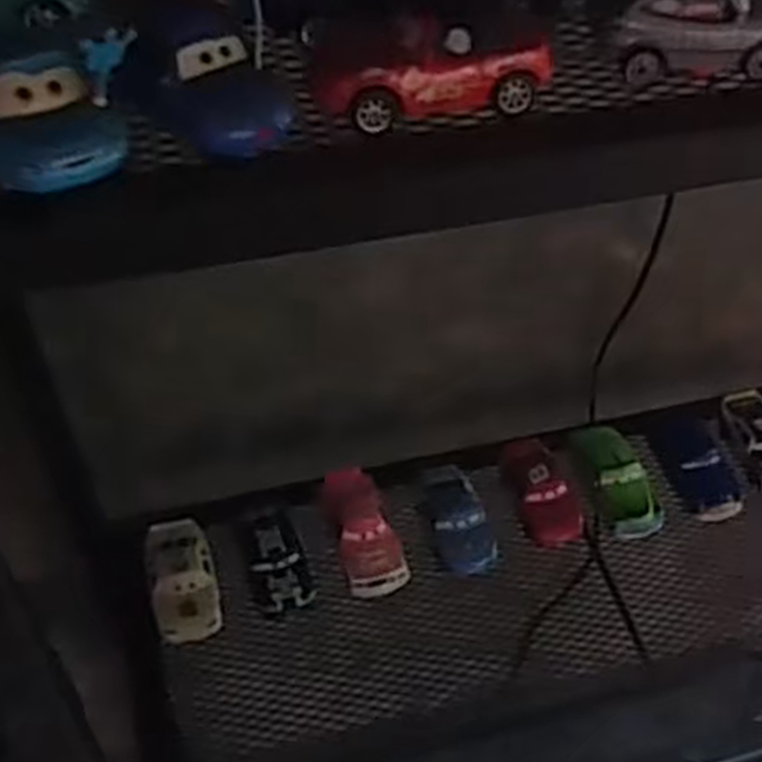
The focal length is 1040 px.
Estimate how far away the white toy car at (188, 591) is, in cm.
57.5
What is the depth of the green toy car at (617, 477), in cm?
63.0
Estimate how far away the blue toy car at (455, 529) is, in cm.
61.7
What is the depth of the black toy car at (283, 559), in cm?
58.3
